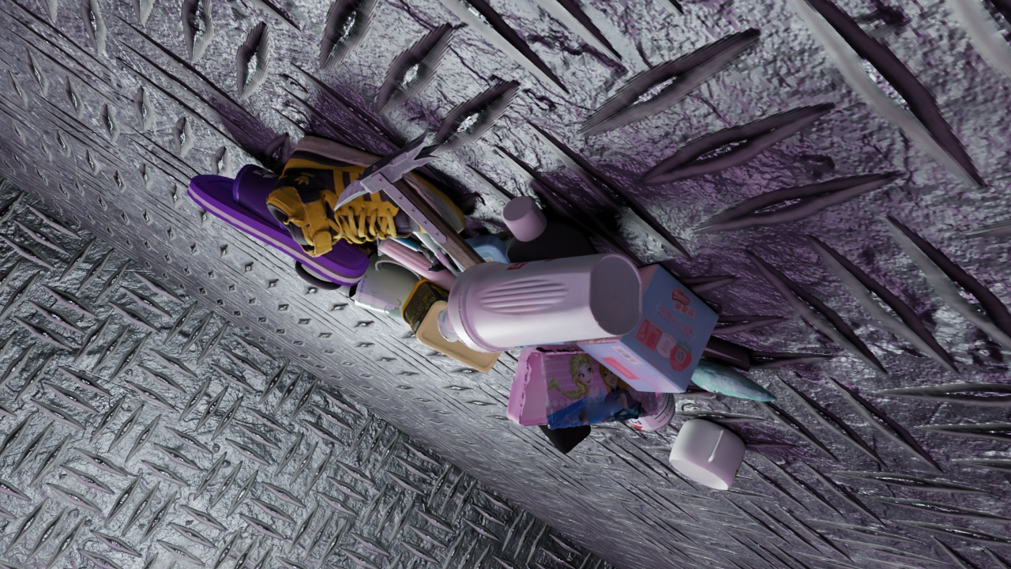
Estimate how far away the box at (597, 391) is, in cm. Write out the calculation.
Edge pixels: (509, 396), (674, 398)
Real size across the view ≈ 18.1 cm
Apparent size = √((674 - 509)² + (398 - 396)²) = 165 px
Focal length ≈ 720 px
Distance = focal length × real size / apparent size = 720 × 18.1 / 165 = 79.0 cm
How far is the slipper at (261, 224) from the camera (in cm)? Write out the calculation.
Edge pixels: (193, 177), (362, 277)
Real size across the view ≈ 27.5 cm
Apparent size = √((362 - 193)² + (277 - 177)²) = 196 px
Distance = focal length × real size / apparent size = 720 × 27.5 / 196 = 101.0 cm
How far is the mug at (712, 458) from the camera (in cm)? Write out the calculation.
Edge pixels: (675, 439), (739, 468)
Real size across the view ≈ 9.9 cm
Apparent size = √((739 - 675)² + (468 - 439)²) = 70 px
Distance = focal length × real size / apparent size = 720 × 9.9 / 70 = 101.8 cm
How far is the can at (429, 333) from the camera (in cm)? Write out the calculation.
Edge pixels: (415, 284), (488, 371)
Real size across the view ≈ 16.1 cm
Apparent size = √((488 - 415)² + (371 - 284)²) = 114 px
Distance = focal length × real size / apparent size = 720 × 16.1 / 114 = 101.7 cm
